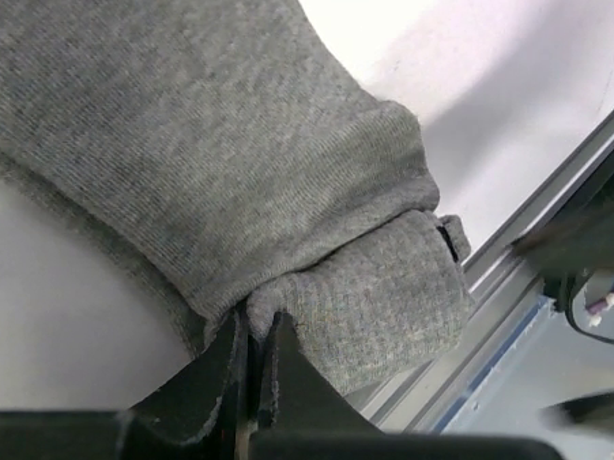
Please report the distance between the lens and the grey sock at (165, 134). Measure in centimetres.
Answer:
12.4 cm.
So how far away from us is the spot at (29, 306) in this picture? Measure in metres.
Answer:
0.114 m.
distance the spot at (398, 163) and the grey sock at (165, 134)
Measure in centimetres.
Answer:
7.7 cm.
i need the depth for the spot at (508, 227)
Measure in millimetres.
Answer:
273 mm.
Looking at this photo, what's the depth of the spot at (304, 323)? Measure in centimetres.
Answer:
15.2 cm.
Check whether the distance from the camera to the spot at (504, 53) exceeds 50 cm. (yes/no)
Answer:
No.
